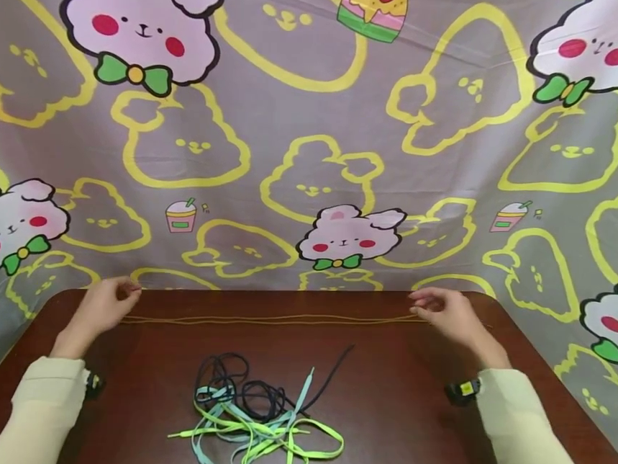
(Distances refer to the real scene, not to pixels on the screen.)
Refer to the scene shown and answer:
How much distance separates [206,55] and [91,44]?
0.15 metres

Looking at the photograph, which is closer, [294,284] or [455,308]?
[455,308]

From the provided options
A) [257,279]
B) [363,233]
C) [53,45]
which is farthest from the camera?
[257,279]

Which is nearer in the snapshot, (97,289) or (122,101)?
(122,101)

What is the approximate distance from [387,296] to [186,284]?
0.47m

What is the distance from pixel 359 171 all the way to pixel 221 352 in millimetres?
426

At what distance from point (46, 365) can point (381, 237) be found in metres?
0.57

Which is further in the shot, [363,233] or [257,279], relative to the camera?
[257,279]

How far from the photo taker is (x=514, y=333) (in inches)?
28.92

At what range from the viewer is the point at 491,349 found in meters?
0.53

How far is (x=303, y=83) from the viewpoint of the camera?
0.44m

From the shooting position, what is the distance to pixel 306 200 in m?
0.58

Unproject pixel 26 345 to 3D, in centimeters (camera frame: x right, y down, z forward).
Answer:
(-54.4, 24.4, 60.3)

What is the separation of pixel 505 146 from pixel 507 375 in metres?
0.38

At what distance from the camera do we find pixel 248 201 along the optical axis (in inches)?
22.86

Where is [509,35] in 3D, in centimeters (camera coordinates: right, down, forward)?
(27.5, -30.1, 49.5)

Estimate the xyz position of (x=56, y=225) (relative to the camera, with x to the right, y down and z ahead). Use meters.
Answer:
(-0.490, -0.013, 0.605)

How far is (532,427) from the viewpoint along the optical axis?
0.45 meters

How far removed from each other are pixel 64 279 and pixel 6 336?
159mm

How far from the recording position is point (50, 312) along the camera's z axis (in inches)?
26.09

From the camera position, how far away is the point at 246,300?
0.78 meters

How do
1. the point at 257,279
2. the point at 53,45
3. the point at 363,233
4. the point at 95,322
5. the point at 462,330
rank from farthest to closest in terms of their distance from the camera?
the point at 257,279 > the point at 363,233 > the point at 462,330 > the point at 95,322 > the point at 53,45

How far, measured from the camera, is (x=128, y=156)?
0.50 meters
